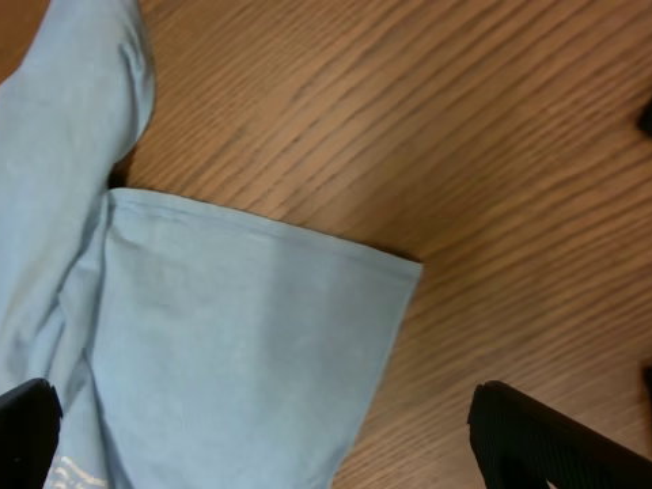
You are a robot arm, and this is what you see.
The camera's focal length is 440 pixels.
> Is the fabric at 203,318 less than 0.1 m from the gripper's fingertips? (Y/N)
N
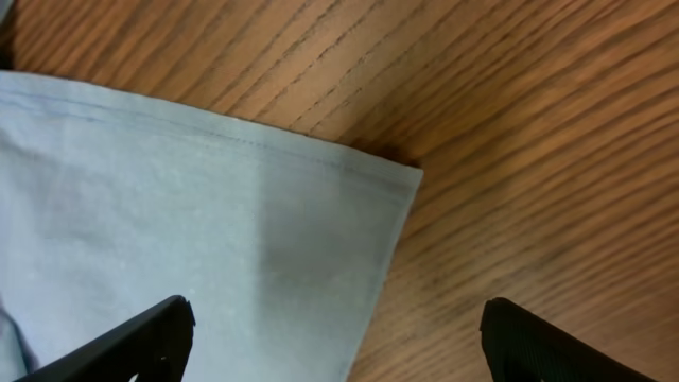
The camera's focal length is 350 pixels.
> Is the fabric at 171,200 less than 0.2 m from the gripper's fingertips? (Y/N)
Y
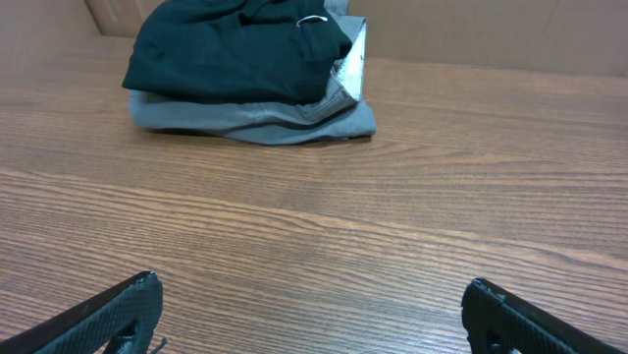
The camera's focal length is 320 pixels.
> Is the fabric at 223,50 less than 0.5 m from the gripper's fingertips? (Y/N)
Y
